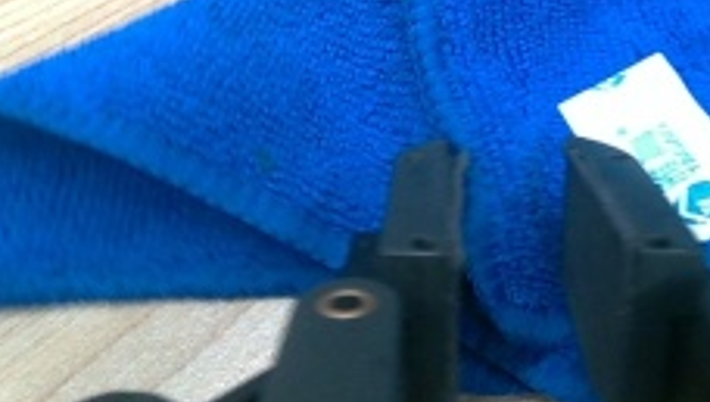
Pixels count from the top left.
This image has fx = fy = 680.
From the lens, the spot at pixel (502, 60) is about 11 centimetres away.
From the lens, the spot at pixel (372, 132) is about 10 centimetres away.
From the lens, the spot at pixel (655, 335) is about 7 centimetres away.
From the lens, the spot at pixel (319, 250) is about 10 centimetres away.
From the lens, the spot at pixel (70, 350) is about 12 centimetres away.
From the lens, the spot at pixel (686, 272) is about 7 centimetres away.
